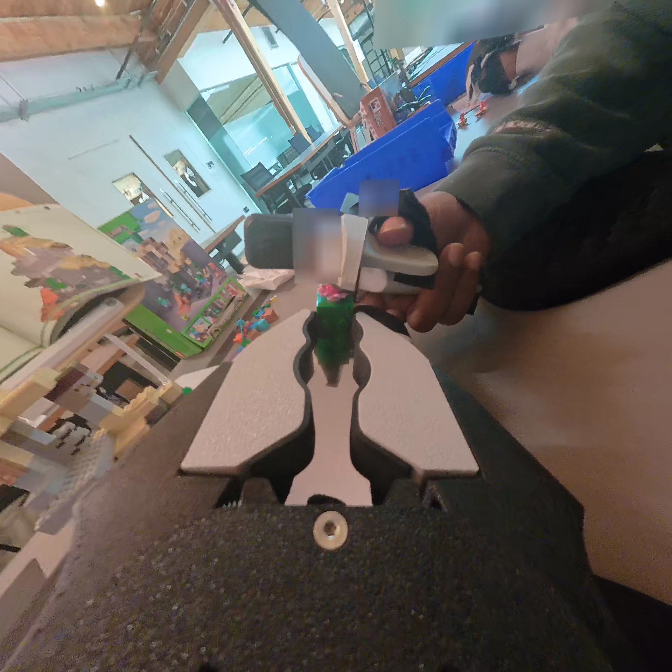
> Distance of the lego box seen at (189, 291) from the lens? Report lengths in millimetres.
Looks like 571 mm.
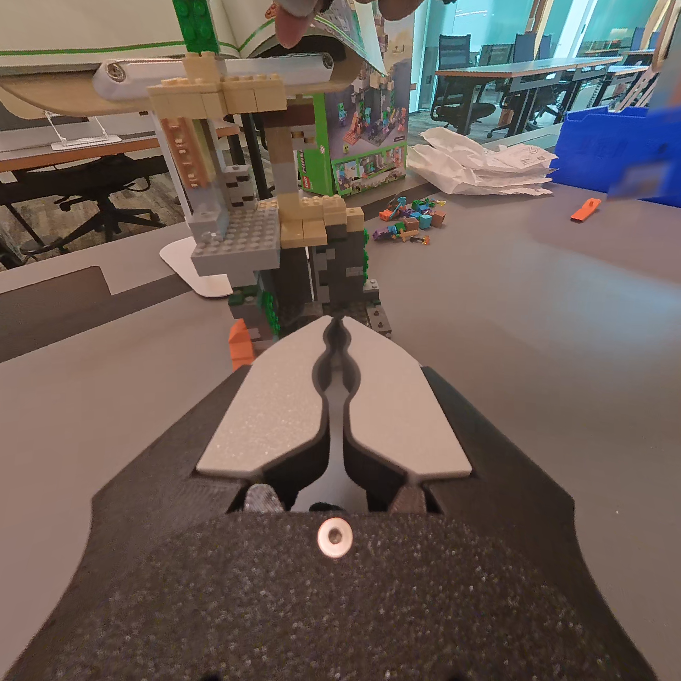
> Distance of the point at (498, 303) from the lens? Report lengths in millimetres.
Looks like 276 mm.
